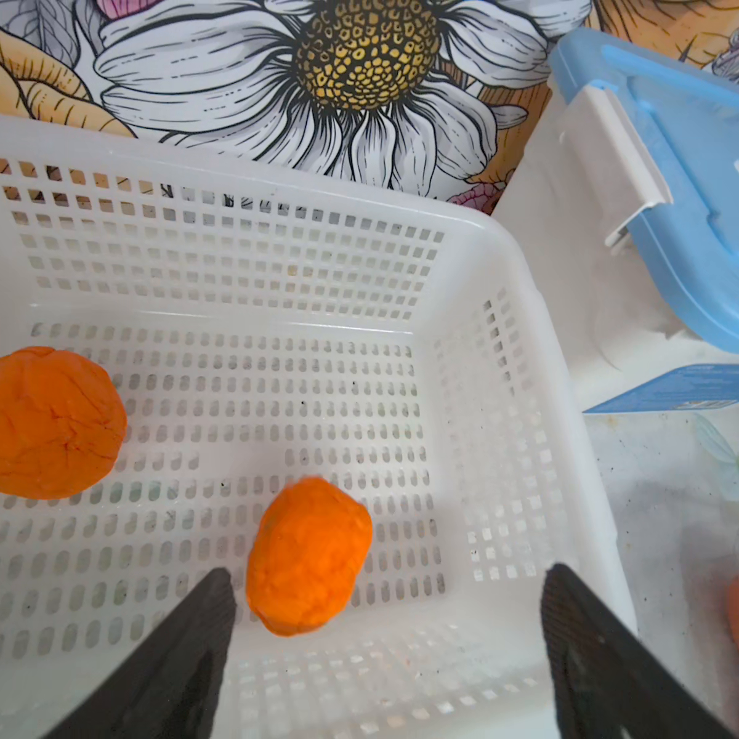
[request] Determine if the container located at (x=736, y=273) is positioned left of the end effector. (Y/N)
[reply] N
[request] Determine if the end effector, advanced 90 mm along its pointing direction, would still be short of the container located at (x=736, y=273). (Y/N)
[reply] Y
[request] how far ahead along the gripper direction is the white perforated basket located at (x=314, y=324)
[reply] 23.9 cm along the approach axis.
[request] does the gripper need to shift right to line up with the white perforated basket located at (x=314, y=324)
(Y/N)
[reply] N
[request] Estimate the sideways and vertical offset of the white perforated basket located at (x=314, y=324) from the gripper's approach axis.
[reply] Move the gripper 6.2 cm to the left and 3.7 cm down.
